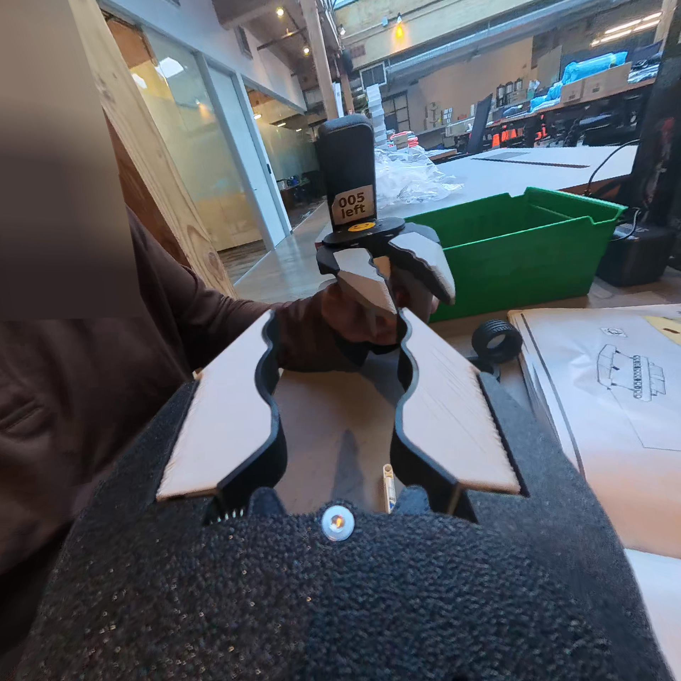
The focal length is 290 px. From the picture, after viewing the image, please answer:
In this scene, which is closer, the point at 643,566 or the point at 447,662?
the point at 447,662

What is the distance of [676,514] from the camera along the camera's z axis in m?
0.139

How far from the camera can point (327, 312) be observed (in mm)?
309

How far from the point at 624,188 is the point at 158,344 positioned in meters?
0.639

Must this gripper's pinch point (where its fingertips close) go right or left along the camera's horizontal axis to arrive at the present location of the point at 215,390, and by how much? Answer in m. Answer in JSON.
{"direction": "left", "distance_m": 0.037}

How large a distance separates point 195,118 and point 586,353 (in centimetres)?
481.2

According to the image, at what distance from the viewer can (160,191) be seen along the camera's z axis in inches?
27.48

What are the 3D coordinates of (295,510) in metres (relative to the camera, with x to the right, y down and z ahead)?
(-0.035, 0.134, 0.225)

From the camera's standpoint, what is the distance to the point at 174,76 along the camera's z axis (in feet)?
10.684

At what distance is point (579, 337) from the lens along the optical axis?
0.279 metres

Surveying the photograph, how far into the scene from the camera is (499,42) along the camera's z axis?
196.09 inches

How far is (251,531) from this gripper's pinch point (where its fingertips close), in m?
0.114

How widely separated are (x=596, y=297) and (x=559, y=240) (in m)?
0.100

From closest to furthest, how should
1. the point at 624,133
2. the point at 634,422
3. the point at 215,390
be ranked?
the point at 215,390 < the point at 634,422 < the point at 624,133

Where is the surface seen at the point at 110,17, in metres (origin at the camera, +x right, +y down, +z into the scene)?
(-2.081, -2.925, 2.585)

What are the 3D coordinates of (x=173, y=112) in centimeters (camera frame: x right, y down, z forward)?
(-196.6, -269.0, 337.3)

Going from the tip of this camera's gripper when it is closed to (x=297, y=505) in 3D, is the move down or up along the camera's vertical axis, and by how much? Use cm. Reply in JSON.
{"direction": "down", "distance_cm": 14.5}

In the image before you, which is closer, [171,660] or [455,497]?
[171,660]

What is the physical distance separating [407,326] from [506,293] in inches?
12.02

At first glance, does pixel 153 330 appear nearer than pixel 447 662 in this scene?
No

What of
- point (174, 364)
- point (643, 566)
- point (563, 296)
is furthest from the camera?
point (563, 296)

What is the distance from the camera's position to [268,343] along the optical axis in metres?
0.108

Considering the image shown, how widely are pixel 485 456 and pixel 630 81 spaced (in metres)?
3.368

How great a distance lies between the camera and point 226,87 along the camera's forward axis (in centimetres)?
382.3

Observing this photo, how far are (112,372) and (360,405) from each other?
0.784 feet

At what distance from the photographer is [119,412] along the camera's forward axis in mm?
273

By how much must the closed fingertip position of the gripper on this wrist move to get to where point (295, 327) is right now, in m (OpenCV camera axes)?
(-0.053, -0.002, 0.193)
